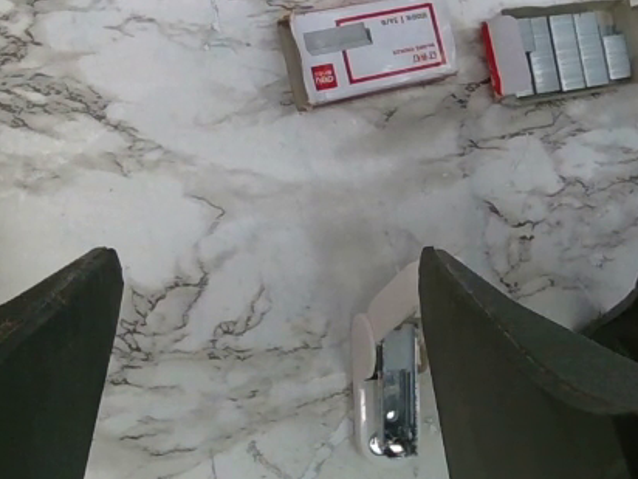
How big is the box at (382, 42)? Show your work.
True span ≈ 7.1 cm
Opposite edges: (286, 64), (450, 28)
Apparent span = √((450 − 286)² + (64 − 28)²) = 168 px
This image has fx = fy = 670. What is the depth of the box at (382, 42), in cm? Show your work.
Depth = focal length × true span / apparent span = 670 × 7.1 / 168 = 28.3 cm
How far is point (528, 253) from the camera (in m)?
0.305
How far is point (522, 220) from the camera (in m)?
0.305
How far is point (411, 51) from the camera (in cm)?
27.9
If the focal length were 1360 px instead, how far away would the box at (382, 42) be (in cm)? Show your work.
Depth = focal length × true span / apparent span = 1360 × 7.1 / 168 = 57.5 cm
